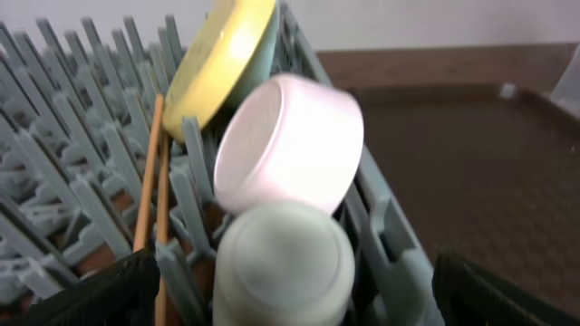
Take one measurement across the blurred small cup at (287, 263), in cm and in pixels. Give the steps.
True size ≈ 5.6 cm
Opposite edges: (216, 263), (353, 263)
Apparent size = 353 − 216 = 137 px
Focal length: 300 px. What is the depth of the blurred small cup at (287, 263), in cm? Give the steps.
Depth = focal length × true size ÷ apparent size = 300 × 5.6 ÷ 137 = 12.3 cm
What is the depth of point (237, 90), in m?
0.255
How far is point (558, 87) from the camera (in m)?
0.403
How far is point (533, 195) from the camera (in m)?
0.283
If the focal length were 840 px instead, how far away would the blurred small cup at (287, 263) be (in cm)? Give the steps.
Depth = focal length × true size ÷ apparent size = 840 × 5.6 ÷ 137 = 34.3 cm
